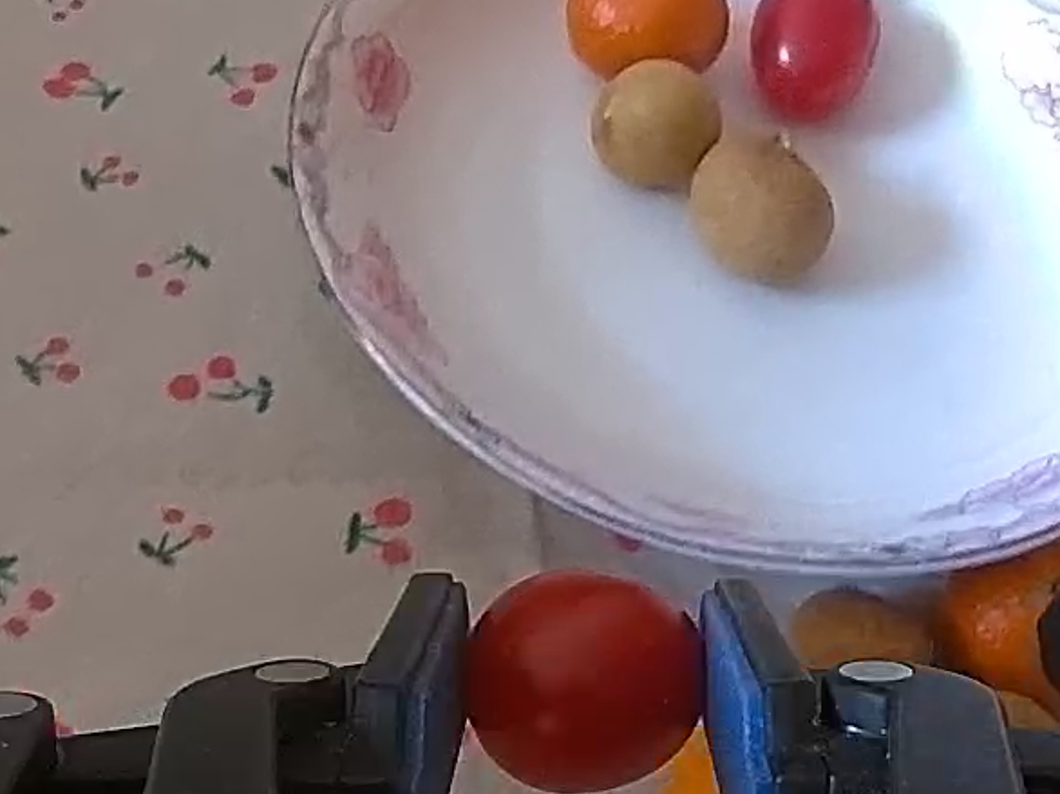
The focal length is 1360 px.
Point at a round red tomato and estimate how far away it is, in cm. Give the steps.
Location: (581, 664)
Opposite edges: (583, 572), (583, 791)
Size in the image = 791 - 572 = 219 px
True size ~ 2.3 cm
Depth = focal length * true size / size in the image = 1360 * 2.3 / 219 = 14.3 cm
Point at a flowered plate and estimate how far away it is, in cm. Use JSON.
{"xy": [993, 346], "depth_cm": 26.5}
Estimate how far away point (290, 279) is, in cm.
25.9
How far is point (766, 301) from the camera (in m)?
0.265
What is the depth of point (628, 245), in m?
0.269
